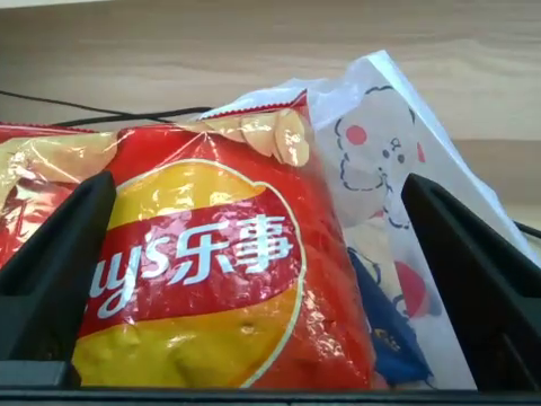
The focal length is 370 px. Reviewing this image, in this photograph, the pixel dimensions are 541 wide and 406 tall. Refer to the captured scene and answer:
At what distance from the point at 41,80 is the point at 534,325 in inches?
18.07

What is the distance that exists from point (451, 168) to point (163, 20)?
1.019 feet

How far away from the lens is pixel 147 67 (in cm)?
37.0

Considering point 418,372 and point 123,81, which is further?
point 123,81

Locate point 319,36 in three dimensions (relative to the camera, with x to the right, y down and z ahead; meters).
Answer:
(0.045, -0.155, 0.348)

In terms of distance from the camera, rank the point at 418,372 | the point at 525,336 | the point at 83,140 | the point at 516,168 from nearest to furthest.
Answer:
the point at 525,336
the point at 83,140
the point at 418,372
the point at 516,168

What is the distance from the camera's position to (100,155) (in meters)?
0.116

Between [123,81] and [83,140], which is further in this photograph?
[123,81]

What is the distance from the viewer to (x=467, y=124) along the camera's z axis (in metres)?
0.389

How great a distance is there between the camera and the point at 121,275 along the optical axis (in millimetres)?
97

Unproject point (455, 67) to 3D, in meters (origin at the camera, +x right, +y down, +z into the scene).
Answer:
(0.172, -0.127, 0.359)

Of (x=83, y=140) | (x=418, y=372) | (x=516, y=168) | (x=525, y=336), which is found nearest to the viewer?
(x=525, y=336)

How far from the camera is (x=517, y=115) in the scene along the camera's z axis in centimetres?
38.0

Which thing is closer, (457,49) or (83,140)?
(83,140)

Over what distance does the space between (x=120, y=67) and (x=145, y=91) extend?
3.5 centimetres

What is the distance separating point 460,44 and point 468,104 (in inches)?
2.34

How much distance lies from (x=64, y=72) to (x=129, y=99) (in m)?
0.073

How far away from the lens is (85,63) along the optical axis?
0.370 meters

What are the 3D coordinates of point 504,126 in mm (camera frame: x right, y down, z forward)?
(231, -75, 386)

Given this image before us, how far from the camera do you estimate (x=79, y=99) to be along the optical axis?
1.287 feet

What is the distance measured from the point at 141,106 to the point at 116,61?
0.170 ft

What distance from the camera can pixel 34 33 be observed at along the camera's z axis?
35.3 cm

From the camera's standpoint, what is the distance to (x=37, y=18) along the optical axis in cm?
34.4
